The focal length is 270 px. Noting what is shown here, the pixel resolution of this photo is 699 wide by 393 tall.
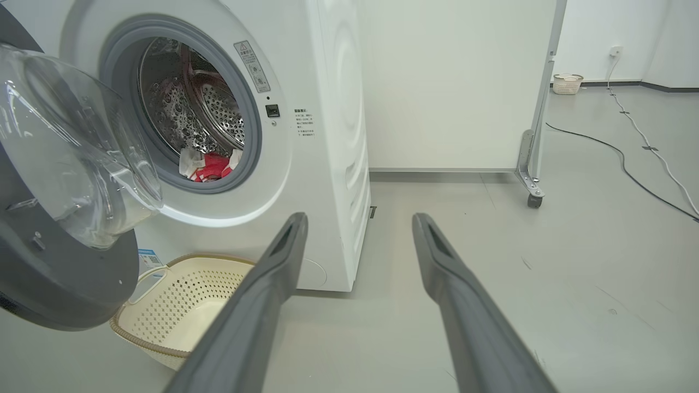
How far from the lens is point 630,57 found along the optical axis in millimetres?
2044

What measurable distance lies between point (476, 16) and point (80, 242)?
0.981 metres

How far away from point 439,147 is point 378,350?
71.6 centimetres

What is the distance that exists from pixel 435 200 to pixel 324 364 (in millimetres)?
651

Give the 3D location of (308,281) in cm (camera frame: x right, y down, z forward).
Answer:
(-9.2, 19.5, 61.2)

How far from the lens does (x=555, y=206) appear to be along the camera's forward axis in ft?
2.882

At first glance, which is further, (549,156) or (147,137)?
(549,156)

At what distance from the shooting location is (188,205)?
573 millimetres

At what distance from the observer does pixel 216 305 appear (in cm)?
63.3

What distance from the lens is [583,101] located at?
6.010ft

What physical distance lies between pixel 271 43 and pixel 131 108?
0.349m

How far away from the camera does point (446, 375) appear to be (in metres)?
0.465

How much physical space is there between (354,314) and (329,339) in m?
0.077

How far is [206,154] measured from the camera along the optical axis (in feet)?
1.979

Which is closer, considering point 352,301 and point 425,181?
point 352,301

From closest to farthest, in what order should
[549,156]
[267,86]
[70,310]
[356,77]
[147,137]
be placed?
[70,310], [267,86], [147,137], [356,77], [549,156]

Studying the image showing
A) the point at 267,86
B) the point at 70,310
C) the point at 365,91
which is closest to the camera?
the point at 70,310

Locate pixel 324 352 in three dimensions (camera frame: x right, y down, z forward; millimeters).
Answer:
(-49, 305, 520)

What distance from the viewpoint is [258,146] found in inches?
18.47

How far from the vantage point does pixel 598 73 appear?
2154mm

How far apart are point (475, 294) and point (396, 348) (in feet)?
1.729

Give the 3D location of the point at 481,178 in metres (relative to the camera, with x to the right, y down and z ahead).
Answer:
(0.522, -0.067, 1.058)

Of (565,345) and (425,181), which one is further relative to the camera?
(425,181)
